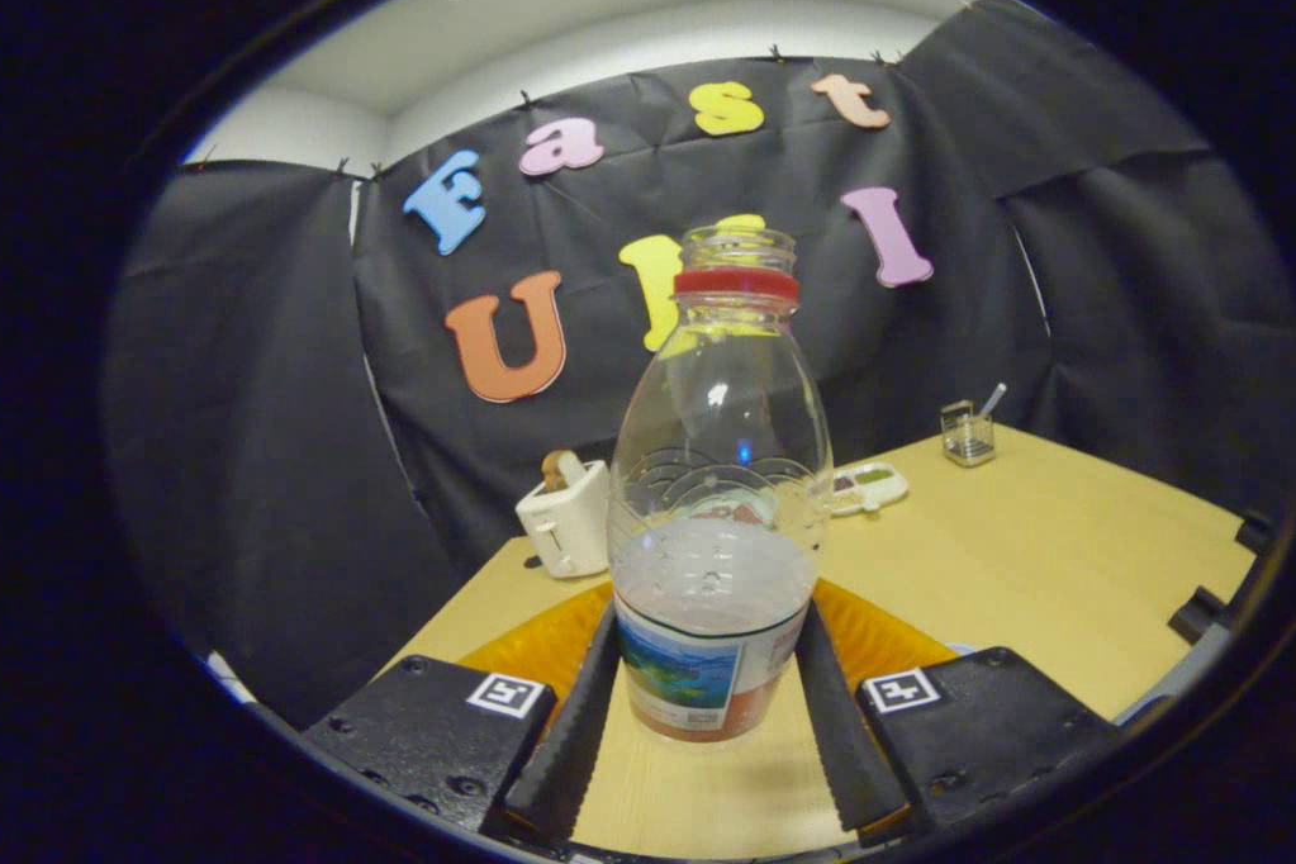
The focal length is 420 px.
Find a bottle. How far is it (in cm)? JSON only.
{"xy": [722, 456], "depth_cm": 9.5}
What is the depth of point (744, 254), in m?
0.098
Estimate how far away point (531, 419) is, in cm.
88.1
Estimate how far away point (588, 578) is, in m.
0.612
